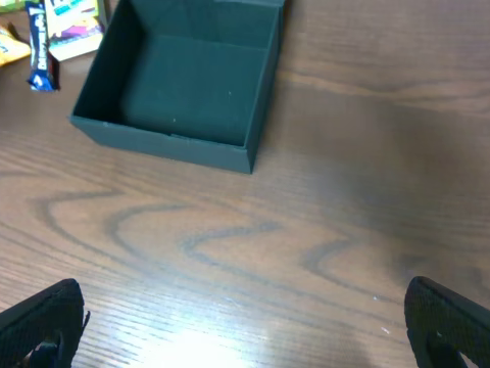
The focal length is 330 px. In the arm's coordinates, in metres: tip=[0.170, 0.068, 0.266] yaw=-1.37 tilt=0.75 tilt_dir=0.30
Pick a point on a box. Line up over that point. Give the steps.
Box: at (173, 103)
Where the gripper would land: (262, 294)
Gap right in the picture: about -0.114 m
Gap up in the picture: about 0.237 m
Picture right, in the arm's axes = (cos(yaw), sin(yaw)) = (cos(-1.37), sin(-1.37)) = (0.199, -0.980)
Picture up, in the arm's axes = (-sin(yaw), cos(yaw)) = (0.980, 0.199)
Move = gap right * picture right + gap up * picture up = -0.114 * (0.199, -0.980) + 0.237 * (0.980, 0.199) = (0.210, 0.159) m
New position = tip + move = (0.170, 0.068) + (0.210, 0.159) = (0.380, 0.227) m
Length of the move = sqrt(0.210^2 + 0.159^2) = 0.263 m
Lined up already (within 0.02 m)? 0.263 >= 0.02, so no
